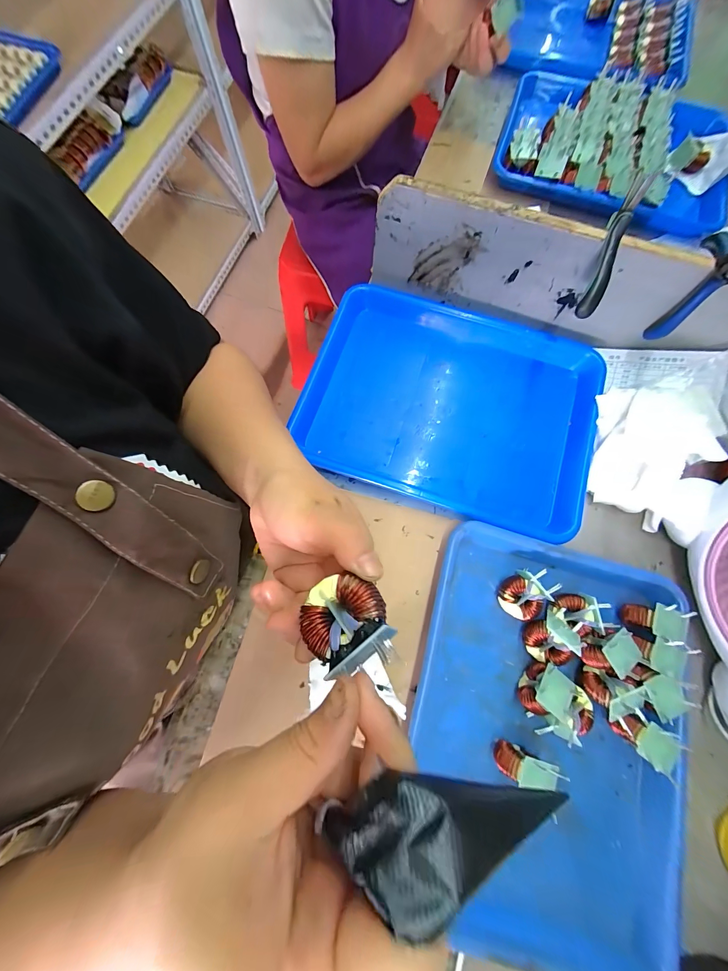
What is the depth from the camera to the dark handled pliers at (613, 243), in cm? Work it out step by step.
Edges: (643, 176), (579, 318)
Actual span across the view ~ 14.4 cm
Span in the image = sqrt((643 - 579)**2 + (318 - 176)**2) = 156 px
Focal length ~ 320 px
Distance from the camera = focal length * actual span / span in the image = 320 * 14.4 / 156 = 29.5 cm
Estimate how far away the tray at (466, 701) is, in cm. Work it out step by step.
Edges: (550, 546), (544, 970)
Actual span across the view ~ 39.4 cm
Span in the image = sqrt((550 - 544)**2 + (970 - 546)**2) = 424 px
Distance from the camera = focal length * actual span / span in the image = 320 * 39.4 / 424 = 29.7 cm
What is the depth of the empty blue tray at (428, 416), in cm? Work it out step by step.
Edges: (313, 367), (593, 451)
Actual span across the view ~ 35.4 cm
Span in the image = sqrt((593 - 313)**2 + (451 - 367)**2) = 292 px
Distance from the camera = focal length * actual span / span in the image = 320 * 35.4 / 292 = 38.8 cm
